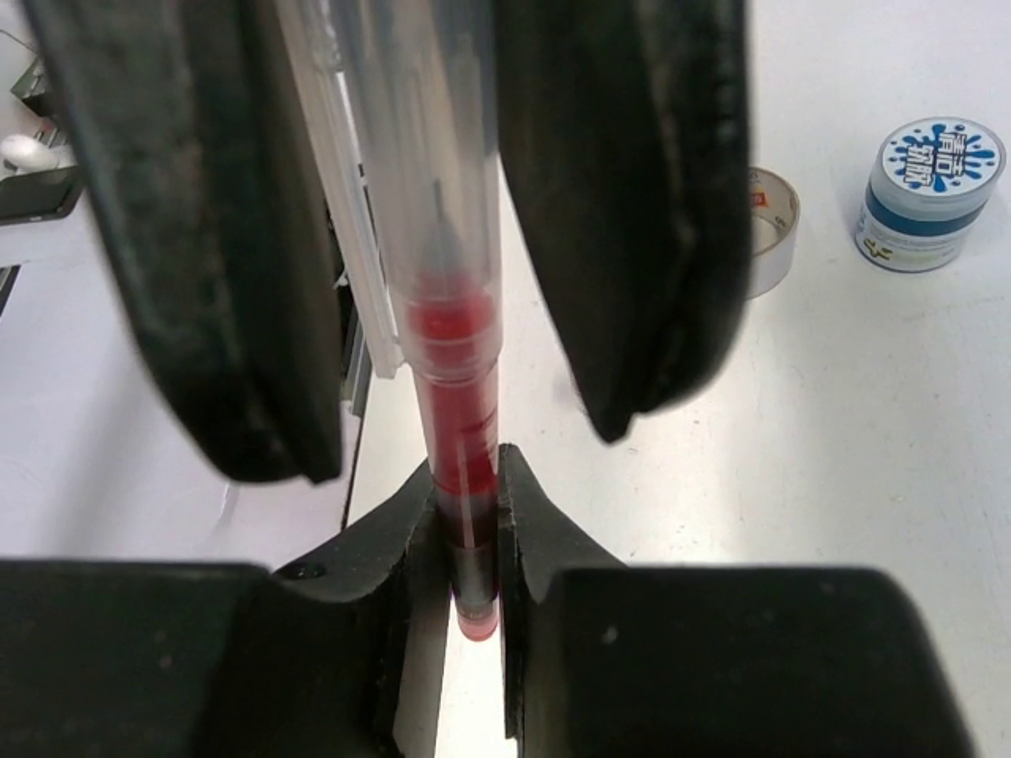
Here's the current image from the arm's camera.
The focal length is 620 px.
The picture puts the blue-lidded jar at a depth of 35.2 cm.
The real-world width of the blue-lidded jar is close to 6.3 cm.
